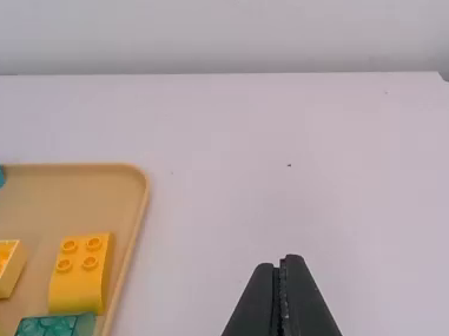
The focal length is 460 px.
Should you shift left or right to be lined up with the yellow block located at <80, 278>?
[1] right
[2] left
[2] left
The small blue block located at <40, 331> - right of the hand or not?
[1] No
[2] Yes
[1] No
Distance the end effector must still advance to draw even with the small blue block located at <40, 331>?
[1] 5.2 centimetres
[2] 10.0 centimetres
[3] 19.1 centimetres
[2] 10.0 centimetres
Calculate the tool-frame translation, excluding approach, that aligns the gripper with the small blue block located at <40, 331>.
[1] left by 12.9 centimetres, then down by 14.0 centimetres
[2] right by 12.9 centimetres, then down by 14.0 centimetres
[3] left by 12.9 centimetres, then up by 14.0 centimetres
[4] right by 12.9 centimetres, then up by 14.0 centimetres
[1] left by 12.9 centimetres, then down by 14.0 centimetres
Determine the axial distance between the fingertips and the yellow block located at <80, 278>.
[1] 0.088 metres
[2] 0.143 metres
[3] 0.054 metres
[2] 0.143 metres
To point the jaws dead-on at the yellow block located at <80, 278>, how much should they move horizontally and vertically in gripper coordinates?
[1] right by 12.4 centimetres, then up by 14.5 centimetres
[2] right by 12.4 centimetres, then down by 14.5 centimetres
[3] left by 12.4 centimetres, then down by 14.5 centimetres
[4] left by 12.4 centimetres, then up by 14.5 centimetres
[3] left by 12.4 centimetres, then down by 14.5 centimetres
